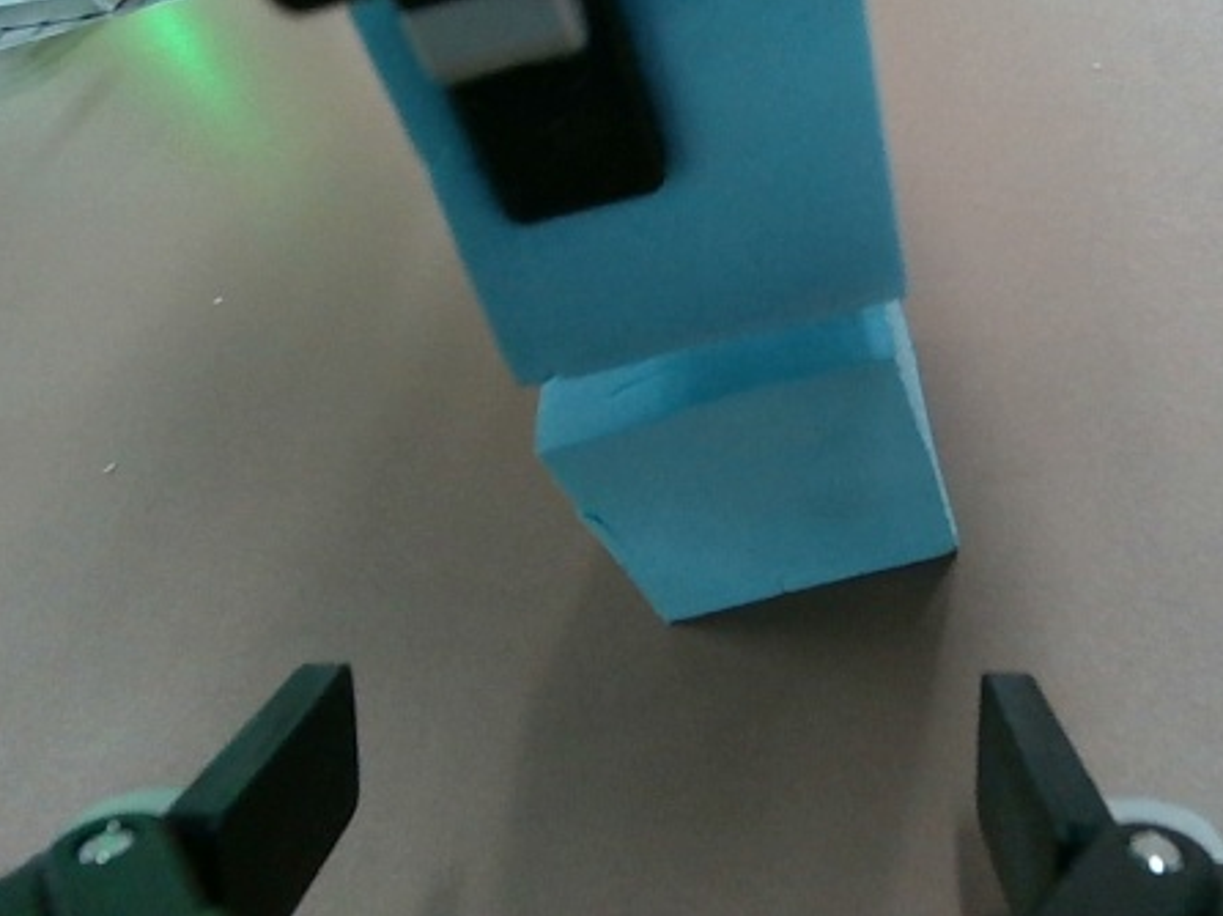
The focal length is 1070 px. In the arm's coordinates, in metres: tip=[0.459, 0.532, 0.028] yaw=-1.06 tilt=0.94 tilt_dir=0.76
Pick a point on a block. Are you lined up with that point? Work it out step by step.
Block: at (744, 470)
Going straight down, the gripper lands at: (751, 781)
Offset right in the image ≈ 0.012 m
Offset up in the image ≈ 0.037 m
Image right, in the arm's axes = (cos(yaw), sin(yaw)) = (cos(-1.06), sin(-1.06)) = (0.489, -0.872)
Image up, in the arm's axes = (-sin(yaw), cos(yaw)) = (0.872, 0.489)
Move = offset right · image right + offset up · image up = 0.012 · (0.489, -0.872) + 0.037 · (0.872, 0.489) = (0.038, 0.008) m
Goal = tip + move = (0.459, 0.532) + (0.038, 0.008) = (0.497, 0.540) m
Distance to move = √(0.038² + 0.008²) = 0.039 m
Lined up (within 0.02 m)? 0.039 ≥ 0.02, so no
